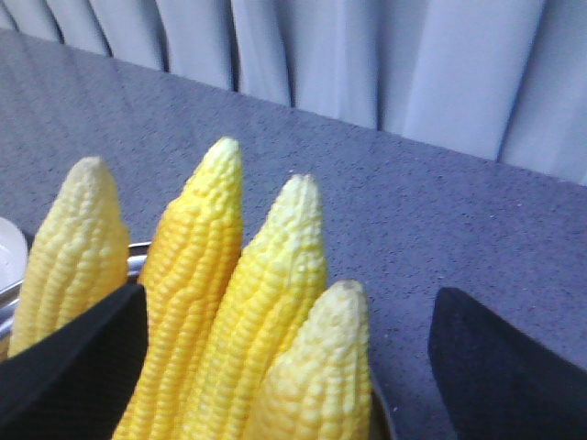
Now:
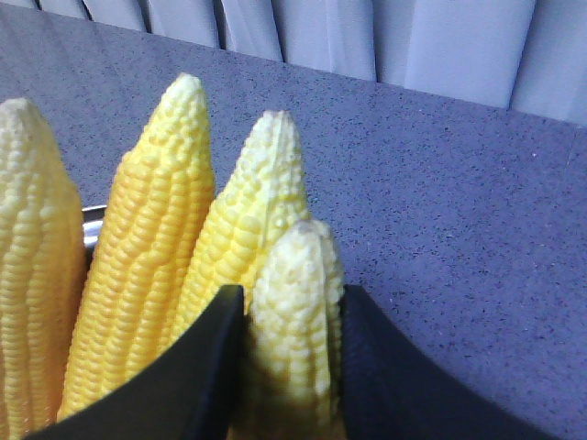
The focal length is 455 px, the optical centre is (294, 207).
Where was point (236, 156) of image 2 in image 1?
[245, 193]
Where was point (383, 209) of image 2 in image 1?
[381, 250]
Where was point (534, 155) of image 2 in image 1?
[519, 205]
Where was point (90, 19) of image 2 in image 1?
[111, 56]
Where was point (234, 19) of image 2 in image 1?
[248, 67]
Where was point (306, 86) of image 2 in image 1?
[313, 131]
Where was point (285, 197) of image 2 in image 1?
[307, 247]
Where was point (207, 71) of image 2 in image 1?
[221, 112]
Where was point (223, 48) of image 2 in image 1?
[236, 90]
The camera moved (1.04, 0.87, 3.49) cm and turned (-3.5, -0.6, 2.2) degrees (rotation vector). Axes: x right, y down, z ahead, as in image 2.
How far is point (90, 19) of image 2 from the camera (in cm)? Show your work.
Match in image 1: (111, 56)
Lens distortion: small
Corrected for the turn = (111, 56) rotated by (3.5, 0.6, -2.2) degrees = (106, 32)
Disparity in x = 106 - 90 = 16 px
Pixels from centre = 106 - 294 = -188 px
Depth = (focal length * move right - pixels from centre * move ahead) / disparity = (455 * 1.04 - (-188) * 3.49) / 16 = (473.2 - (-656.12)) / 16 = 1129.32 / 16 = 70.6 cm
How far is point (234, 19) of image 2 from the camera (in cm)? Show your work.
Match in image 1: (248, 67)
Lens distortion: small
Corrected for the turn = (248, 67) rotated by (3.5, 0.6, -2.2) degrees = (246, 38)
Disparity in y = 38 - 19 = 19 px
Pixels from centre = 38 - 207 = -169 px
Depth = (focal length * move down - pixels from centre * move ahead) / disparity = (455 * 0.87 - (-169) * 3.49) / 19 = (395.85 - (-589.81)) / 19 = 985.66 / 19 = 51.9 cm
